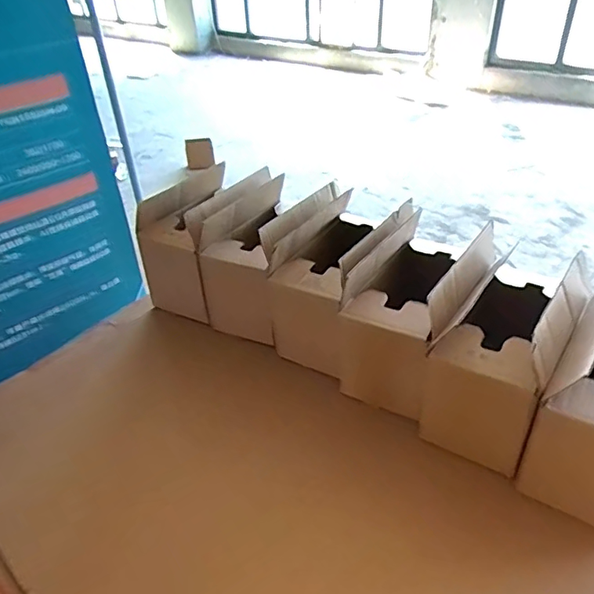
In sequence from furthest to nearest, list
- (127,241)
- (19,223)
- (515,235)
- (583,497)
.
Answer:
(515,235)
(127,241)
(19,223)
(583,497)

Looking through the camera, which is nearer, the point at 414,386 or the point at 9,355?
the point at 414,386

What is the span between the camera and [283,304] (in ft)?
2.688

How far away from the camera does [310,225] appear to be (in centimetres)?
78.5

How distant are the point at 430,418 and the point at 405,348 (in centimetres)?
11.3

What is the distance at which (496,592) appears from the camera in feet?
1.810

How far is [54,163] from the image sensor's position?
40.95 inches

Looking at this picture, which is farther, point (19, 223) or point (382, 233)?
point (19, 223)

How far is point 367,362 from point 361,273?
125 mm

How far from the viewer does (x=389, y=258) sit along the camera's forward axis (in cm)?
76.8

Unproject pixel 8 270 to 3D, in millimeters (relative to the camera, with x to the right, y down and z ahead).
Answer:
(-609, -55, 1061)

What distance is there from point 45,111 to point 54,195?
0.181 meters

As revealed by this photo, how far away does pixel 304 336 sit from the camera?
0.855 meters

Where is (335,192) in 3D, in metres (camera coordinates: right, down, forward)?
(0.064, -0.176, 0.847)

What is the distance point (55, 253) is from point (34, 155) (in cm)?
20.8

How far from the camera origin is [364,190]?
2890 millimetres

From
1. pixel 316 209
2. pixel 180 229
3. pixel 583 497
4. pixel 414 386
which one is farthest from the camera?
pixel 180 229

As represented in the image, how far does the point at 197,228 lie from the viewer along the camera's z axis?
804 millimetres

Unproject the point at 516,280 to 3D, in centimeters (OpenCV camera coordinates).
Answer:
(29.9, -2.2, 68.5)

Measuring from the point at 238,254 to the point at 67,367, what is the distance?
1.152 feet

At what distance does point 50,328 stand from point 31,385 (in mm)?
370

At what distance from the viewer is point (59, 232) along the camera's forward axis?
43.25 inches

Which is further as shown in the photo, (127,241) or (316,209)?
(127,241)
